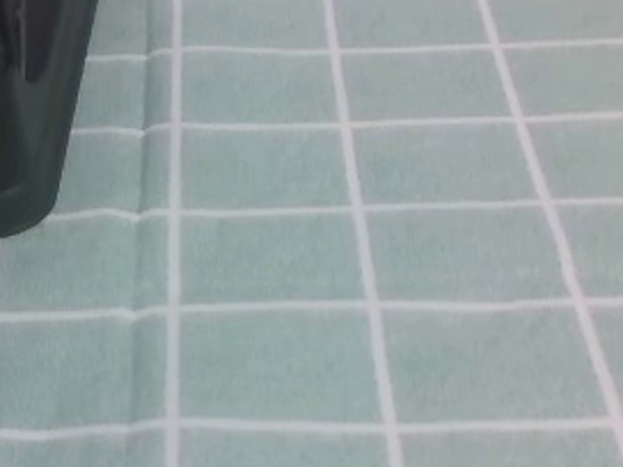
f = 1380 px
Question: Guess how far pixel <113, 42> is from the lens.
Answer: 43.4 centimeters.

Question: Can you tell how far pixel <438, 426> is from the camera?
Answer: 30.5 centimeters.

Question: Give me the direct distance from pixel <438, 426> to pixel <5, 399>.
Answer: 9.7 centimeters.

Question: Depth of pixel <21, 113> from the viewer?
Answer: 34.5 centimeters.

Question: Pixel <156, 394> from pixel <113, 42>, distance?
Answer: 15.8 centimeters.

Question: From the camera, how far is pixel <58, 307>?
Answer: 33.4 centimeters.

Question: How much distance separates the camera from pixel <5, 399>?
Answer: 30.9 centimeters.

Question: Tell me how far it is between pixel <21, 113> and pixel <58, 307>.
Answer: 5.1 centimeters.

